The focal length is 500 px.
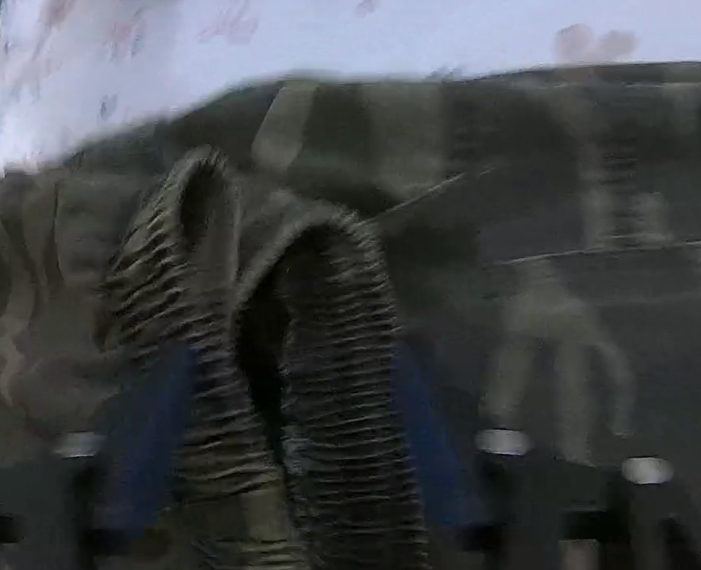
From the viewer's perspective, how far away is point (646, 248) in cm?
15.5

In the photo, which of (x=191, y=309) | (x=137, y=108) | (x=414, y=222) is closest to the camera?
(x=191, y=309)

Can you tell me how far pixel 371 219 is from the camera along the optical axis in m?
0.18

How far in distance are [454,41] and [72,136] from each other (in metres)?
0.25

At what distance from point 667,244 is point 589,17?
115 mm

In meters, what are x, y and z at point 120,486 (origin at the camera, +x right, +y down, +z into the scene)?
(-0.036, 0.034, 0.069)

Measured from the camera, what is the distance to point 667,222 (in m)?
0.15

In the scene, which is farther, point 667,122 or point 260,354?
point 667,122

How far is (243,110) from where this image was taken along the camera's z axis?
19.0cm

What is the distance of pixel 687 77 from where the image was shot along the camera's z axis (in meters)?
0.16

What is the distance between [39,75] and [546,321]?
397mm

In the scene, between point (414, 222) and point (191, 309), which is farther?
point (414, 222)

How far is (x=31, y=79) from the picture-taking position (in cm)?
32.0

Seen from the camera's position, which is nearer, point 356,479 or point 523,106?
point 356,479

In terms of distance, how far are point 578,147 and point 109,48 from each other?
313 millimetres

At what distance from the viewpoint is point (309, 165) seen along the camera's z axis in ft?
0.60

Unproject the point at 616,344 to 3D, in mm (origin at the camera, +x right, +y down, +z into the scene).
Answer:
(86, 21, 143)

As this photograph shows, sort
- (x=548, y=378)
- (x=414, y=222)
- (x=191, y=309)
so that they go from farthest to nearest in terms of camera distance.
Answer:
(x=414, y=222) > (x=548, y=378) > (x=191, y=309)

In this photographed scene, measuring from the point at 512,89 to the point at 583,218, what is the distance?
55 mm

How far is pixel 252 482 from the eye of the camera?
0.11m

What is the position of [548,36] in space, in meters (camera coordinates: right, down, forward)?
(0.095, -0.110, 0.196)

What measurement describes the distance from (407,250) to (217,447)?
9.9 cm

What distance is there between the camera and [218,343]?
0.12 meters
